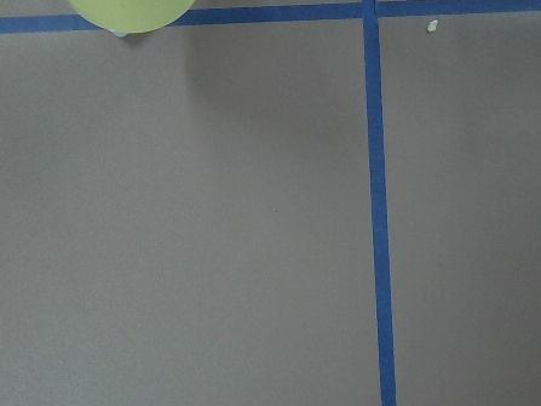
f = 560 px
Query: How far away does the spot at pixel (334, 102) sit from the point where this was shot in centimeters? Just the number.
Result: 35.2
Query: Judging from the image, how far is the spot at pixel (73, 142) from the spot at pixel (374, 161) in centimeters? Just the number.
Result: 18.8
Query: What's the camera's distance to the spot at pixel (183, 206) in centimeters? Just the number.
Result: 35.8
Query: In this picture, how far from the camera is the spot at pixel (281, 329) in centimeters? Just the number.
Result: 35.9
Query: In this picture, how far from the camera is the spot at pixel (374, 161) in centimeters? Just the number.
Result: 35.3
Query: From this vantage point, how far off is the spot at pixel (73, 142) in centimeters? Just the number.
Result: 35.9
